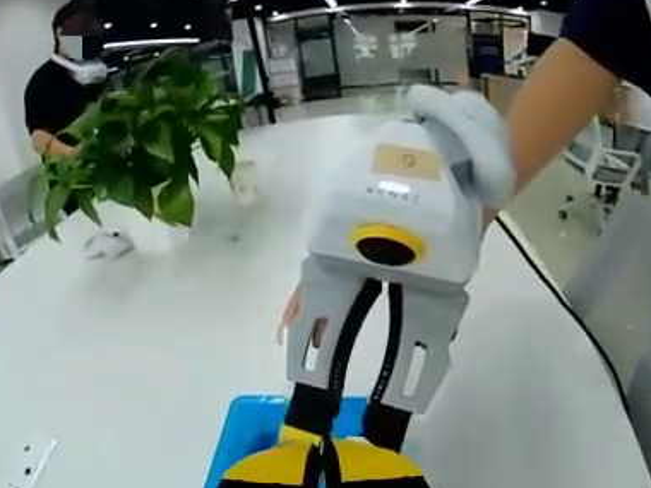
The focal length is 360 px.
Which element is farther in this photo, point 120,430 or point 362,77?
point 362,77

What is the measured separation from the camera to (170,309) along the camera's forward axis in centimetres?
45.7

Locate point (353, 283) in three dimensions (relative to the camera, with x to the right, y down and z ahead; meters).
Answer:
(0.014, 0.019, 0.178)

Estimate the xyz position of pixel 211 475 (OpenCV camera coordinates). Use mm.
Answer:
(-75, 151, 194)

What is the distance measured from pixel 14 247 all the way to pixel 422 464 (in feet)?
8.005

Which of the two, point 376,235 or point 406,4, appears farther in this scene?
point 406,4

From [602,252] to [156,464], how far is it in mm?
529

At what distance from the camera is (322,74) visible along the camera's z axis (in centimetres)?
597.9

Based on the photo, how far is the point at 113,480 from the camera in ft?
0.754

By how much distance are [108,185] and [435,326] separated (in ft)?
1.567

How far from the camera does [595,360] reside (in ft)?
0.939

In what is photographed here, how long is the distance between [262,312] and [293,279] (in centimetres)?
7.2

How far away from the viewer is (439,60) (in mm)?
5456

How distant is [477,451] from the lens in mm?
236

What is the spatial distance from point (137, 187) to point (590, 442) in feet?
2.001

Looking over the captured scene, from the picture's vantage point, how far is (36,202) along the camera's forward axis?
1.415 ft

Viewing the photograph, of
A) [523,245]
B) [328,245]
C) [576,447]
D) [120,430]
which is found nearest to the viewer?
[328,245]

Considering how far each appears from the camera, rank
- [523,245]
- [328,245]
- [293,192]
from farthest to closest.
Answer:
[293,192] > [523,245] > [328,245]

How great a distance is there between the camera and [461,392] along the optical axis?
291mm

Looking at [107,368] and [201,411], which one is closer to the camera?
[201,411]

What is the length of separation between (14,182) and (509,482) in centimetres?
259.9

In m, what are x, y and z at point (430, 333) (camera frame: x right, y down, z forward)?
(0.051, 0.042, 0.164)

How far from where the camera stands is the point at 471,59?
5.174m
